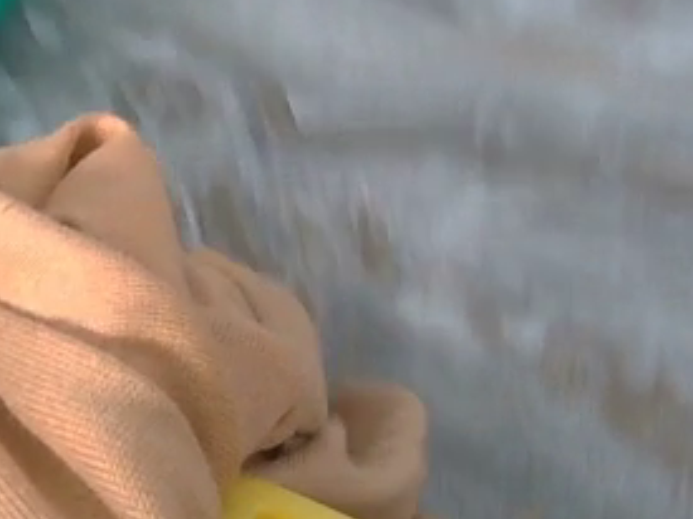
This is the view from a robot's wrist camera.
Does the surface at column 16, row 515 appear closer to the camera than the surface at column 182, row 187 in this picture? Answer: Yep
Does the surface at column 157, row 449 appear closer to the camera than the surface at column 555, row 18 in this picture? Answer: Yep
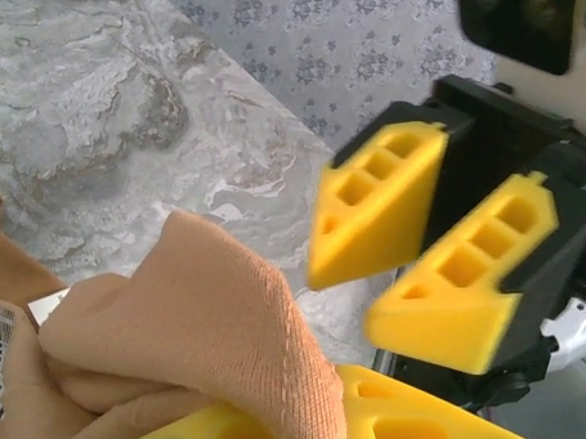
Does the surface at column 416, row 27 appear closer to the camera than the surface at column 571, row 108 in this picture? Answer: Nope
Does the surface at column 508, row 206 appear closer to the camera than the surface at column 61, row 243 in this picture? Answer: Yep
